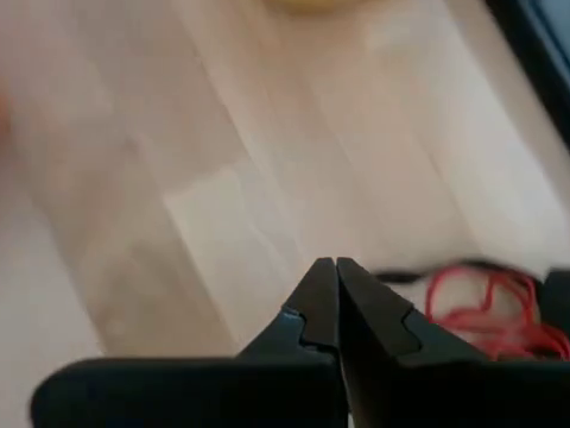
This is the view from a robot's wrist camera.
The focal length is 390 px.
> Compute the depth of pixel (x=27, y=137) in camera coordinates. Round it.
17 cm.
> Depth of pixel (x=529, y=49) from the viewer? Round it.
Roughly 24 cm from the viewpoint.
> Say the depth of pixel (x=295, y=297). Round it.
Around 8 cm.
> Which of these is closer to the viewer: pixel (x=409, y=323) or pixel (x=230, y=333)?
Pixel (x=409, y=323) is nearer the lens.
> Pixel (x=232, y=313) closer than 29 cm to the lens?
yes
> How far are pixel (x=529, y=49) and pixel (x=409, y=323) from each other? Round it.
About 25 cm.
